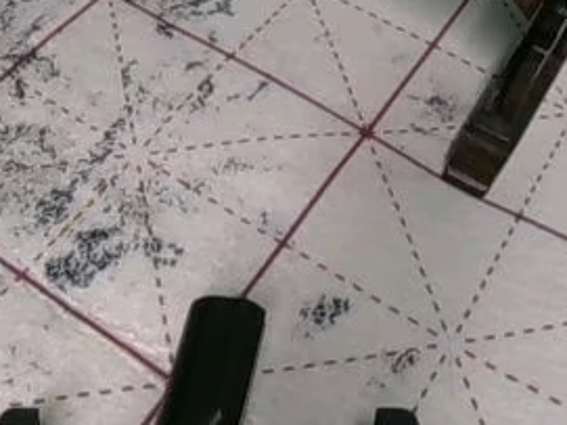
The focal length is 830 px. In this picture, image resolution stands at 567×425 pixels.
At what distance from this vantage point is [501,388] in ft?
0.692

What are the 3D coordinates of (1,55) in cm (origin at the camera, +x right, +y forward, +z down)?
(-8.8, 24.7, -4.9)

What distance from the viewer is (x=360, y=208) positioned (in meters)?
0.236

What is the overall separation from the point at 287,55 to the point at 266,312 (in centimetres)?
9.4

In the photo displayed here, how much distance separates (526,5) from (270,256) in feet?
0.344

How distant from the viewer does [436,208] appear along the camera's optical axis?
241 mm

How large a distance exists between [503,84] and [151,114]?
100 mm

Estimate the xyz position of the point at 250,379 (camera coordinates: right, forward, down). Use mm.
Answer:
(-8, 188, 37)

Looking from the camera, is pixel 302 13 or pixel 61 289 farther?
pixel 302 13

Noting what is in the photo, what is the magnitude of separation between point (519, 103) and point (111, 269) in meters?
0.118

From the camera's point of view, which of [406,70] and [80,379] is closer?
[80,379]

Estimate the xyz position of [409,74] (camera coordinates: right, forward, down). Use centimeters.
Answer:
(4.0, 27.2, -4.5)

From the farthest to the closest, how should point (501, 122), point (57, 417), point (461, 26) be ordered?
point (461, 26), point (501, 122), point (57, 417)

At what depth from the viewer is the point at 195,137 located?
24.1 centimetres

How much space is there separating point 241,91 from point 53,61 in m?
0.060

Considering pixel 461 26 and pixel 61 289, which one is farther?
pixel 461 26

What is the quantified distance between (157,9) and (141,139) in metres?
0.057

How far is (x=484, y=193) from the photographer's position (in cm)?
24.6

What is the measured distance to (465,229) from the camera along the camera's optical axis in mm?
238

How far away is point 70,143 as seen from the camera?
9.18 inches

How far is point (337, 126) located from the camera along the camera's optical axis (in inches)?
9.95

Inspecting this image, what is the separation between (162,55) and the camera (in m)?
0.258

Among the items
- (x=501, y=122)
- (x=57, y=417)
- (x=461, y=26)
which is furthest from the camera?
(x=461, y=26)
